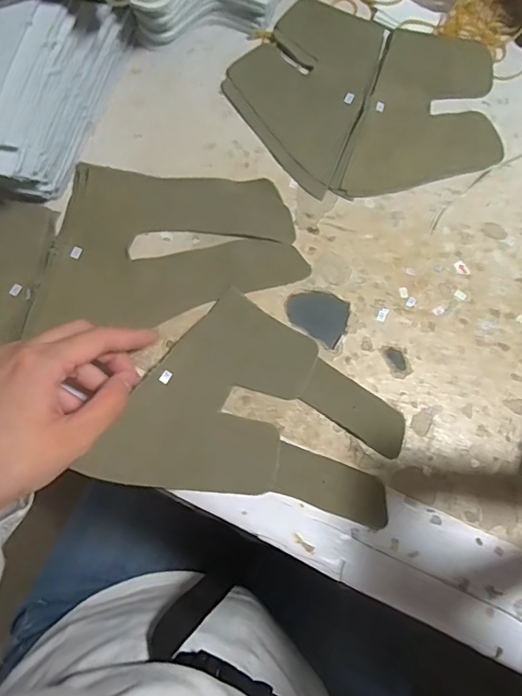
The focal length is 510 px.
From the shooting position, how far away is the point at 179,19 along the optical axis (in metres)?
0.38

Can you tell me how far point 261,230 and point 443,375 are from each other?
158 millimetres

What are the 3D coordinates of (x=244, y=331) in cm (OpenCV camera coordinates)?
(-1.1, -1.1, 34.0)

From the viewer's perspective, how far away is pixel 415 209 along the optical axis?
370mm

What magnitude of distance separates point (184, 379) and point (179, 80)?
238mm

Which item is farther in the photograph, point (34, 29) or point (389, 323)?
point (389, 323)

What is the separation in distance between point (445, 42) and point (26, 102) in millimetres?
316

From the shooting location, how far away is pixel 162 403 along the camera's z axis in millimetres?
320

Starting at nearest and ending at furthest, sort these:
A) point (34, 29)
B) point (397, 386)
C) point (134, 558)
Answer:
point (34, 29), point (397, 386), point (134, 558)

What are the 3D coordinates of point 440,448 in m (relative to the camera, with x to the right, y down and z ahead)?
(0.113, 0.063, 0.323)

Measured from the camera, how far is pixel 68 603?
1.485ft

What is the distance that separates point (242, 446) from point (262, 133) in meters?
0.23

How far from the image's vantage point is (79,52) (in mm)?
321

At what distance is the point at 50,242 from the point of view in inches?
13.87

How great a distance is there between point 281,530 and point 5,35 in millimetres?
313

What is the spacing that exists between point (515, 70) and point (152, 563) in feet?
1.72

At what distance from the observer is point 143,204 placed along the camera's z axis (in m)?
0.36

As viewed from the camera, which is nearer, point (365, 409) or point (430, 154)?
point (365, 409)

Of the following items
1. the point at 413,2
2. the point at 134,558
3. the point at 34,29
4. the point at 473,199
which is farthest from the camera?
the point at 134,558

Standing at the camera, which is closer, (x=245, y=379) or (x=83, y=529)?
(x=245, y=379)

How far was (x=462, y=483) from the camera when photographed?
0.32m

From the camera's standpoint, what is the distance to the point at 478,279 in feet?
1.17

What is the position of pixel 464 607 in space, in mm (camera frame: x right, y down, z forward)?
(117, 149, 295)
